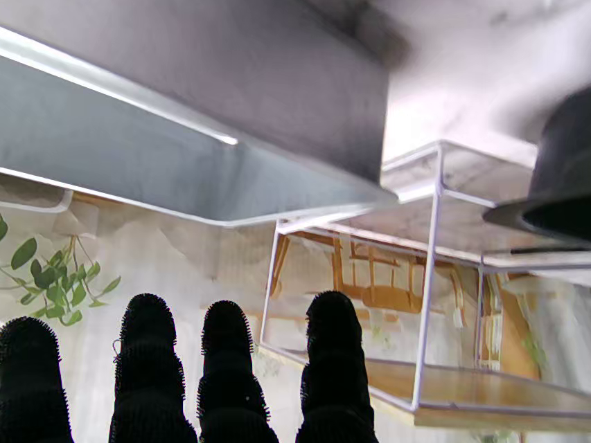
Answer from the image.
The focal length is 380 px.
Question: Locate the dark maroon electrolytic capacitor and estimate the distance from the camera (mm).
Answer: I can't find the dark maroon electrolytic capacitor in this picture.

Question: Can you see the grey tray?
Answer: yes

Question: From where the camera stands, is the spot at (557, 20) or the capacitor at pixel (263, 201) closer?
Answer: No capacitor in view, so I can't say.

